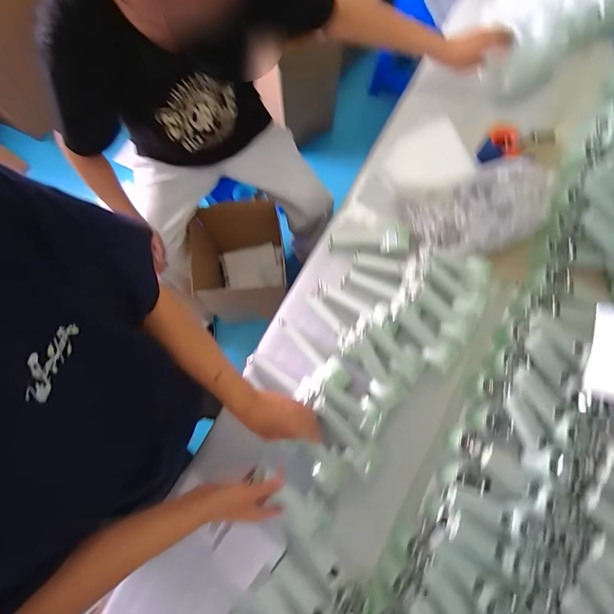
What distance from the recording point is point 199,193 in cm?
100.2

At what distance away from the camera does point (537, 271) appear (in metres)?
0.749

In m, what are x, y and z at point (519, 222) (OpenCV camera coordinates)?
(0.445, -0.176, 0.721)

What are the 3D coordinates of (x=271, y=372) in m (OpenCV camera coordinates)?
(-0.074, 0.136, 0.722)

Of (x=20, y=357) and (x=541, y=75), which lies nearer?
(x=20, y=357)

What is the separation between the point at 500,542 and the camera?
0.604m

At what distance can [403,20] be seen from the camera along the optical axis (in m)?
0.831

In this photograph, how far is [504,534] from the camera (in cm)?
60.5

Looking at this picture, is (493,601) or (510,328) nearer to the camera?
(493,601)

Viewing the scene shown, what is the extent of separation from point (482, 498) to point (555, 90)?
37.65 inches

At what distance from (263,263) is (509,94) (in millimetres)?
909

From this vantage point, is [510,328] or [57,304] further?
[510,328]

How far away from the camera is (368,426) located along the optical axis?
25.65 inches

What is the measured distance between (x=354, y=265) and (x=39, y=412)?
594 mm

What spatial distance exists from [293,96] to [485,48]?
70.1cm

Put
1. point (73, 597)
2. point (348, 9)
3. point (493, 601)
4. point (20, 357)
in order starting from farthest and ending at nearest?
point (348, 9), point (493, 601), point (73, 597), point (20, 357)

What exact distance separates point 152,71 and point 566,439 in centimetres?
107.0

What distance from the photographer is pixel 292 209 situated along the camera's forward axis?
110.2 centimetres

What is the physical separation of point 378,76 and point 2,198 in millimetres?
1624

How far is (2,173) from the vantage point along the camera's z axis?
0.251m

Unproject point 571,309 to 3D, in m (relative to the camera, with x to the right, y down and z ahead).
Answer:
(0.571, 0.006, 0.747)

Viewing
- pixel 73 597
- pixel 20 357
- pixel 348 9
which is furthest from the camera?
pixel 348 9

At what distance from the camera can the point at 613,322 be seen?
1.148 feet
